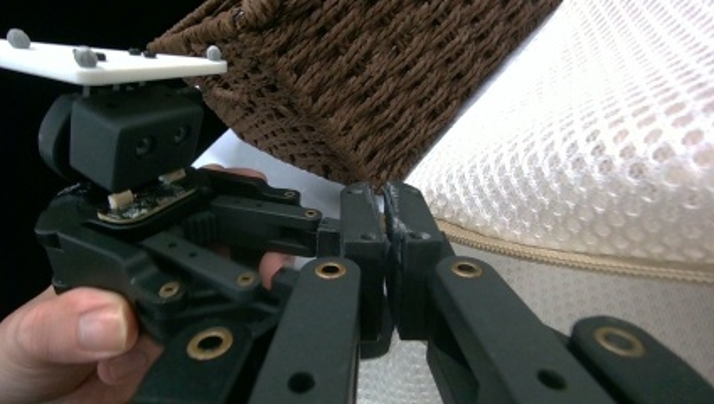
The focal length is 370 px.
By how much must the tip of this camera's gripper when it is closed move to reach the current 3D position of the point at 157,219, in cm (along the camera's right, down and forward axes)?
(-8.2, 0.0, 2.3)

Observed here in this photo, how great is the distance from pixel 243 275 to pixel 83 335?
52mm

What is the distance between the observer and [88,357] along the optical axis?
0.118 metres

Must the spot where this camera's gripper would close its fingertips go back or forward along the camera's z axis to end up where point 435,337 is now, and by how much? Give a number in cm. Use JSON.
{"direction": "back", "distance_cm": 3.9}

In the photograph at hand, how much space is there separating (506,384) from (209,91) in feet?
1.024

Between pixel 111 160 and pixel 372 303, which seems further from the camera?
pixel 111 160

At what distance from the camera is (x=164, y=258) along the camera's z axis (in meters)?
0.120

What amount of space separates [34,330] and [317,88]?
14.0 centimetres

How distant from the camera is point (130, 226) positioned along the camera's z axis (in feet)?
0.419

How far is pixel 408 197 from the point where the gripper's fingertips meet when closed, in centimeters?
1.6

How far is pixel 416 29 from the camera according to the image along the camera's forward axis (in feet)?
0.616

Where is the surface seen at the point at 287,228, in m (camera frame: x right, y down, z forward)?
(-0.029, 0.011, 0.156)

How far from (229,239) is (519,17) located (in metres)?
0.208

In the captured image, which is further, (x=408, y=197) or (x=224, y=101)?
(x=224, y=101)

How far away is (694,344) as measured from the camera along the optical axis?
0.102 m

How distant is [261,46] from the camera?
15.2cm

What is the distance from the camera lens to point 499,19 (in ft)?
0.695

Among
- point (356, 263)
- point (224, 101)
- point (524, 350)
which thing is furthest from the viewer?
point (224, 101)

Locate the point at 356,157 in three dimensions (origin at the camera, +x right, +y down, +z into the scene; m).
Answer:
(0.000, -0.023, 0.193)

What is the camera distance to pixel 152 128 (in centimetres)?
12.7

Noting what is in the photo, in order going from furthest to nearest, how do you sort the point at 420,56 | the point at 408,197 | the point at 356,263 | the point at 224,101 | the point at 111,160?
the point at 224,101 > the point at 420,56 > the point at 111,160 > the point at 408,197 > the point at 356,263

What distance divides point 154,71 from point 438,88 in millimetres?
143

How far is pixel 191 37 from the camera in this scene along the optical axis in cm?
20.0

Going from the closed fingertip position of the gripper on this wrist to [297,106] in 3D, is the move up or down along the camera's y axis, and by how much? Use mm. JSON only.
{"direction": "up", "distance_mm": 53}

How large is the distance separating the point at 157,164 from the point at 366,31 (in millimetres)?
111

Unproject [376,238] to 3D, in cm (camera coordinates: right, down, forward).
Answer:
(0.4, 0.8, 8.1)

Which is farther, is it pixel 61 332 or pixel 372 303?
pixel 61 332
